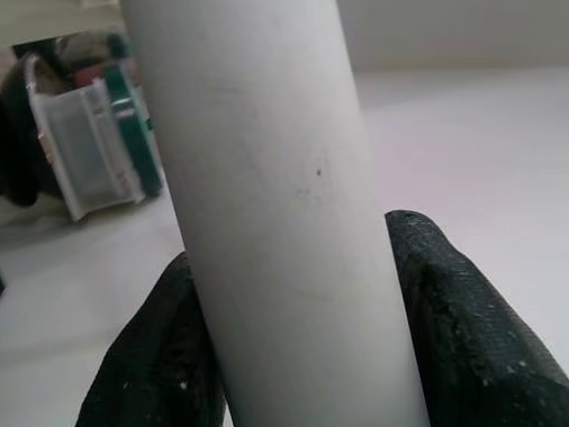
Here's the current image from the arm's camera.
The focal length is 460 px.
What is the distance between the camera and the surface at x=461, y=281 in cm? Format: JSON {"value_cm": 6.9}
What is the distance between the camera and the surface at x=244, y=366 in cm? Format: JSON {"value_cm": 6.4}
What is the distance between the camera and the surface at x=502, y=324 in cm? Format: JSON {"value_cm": 6.3}
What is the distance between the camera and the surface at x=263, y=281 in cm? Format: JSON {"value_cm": 6.0}
